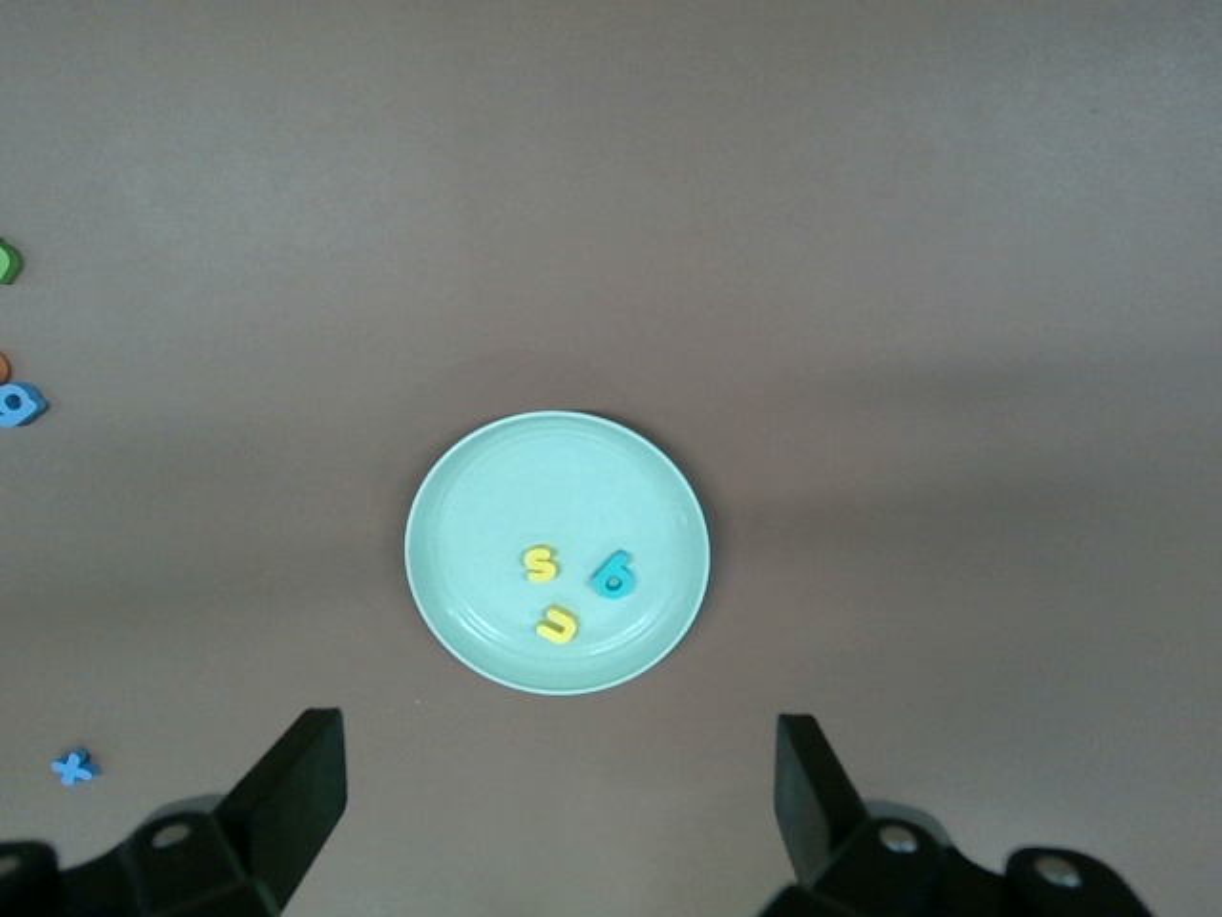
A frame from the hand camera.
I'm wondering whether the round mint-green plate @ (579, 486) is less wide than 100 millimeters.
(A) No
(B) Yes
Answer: (A) No
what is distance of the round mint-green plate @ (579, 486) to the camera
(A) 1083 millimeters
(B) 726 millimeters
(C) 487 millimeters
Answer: (C) 487 millimeters
